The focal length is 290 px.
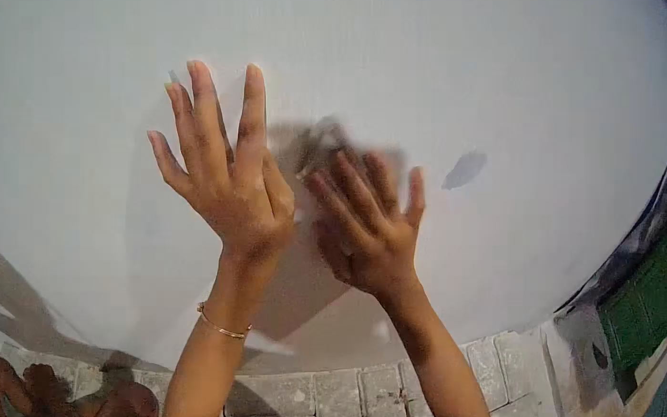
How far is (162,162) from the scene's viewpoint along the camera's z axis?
0.621 feet

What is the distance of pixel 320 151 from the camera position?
0.22 m

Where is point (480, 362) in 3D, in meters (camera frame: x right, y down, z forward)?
(0.440, 0.414, 0.669)

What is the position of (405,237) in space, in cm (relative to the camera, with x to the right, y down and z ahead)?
(6.9, 2.6, 27.4)

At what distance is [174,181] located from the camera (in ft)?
0.64

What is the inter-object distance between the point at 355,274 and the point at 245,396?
1.657ft

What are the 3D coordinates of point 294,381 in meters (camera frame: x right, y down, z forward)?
(-0.077, 0.406, 0.600)

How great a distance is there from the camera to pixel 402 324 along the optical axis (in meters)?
0.29

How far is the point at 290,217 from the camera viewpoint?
218mm

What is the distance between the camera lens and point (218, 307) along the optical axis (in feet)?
0.78

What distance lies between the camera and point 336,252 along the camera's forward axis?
271 millimetres

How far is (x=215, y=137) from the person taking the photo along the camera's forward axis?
0.17 metres

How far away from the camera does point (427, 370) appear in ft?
0.93

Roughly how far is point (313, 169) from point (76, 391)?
0.85 m

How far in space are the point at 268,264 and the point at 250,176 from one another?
88 mm
